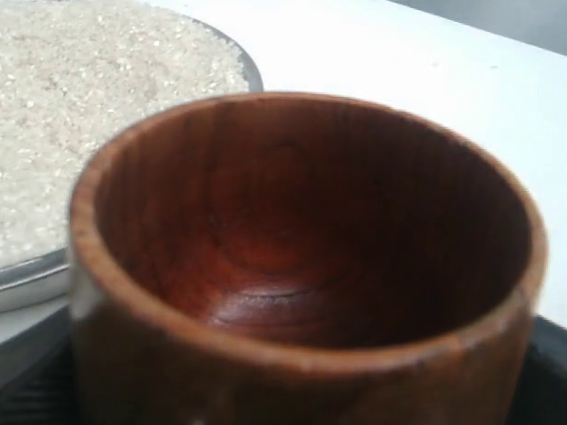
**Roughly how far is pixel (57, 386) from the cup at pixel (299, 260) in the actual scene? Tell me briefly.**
Just about 6.1 centimeters.

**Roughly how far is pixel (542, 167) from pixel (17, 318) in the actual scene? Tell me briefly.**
Just about 24.6 centimeters.

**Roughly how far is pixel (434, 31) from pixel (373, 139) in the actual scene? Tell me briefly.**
Just about 29.8 centimeters.

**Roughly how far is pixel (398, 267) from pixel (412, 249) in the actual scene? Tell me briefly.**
Just about 0.6 centimeters.

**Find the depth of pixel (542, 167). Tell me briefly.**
Roughly 23.6 centimeters from the viewpoint.

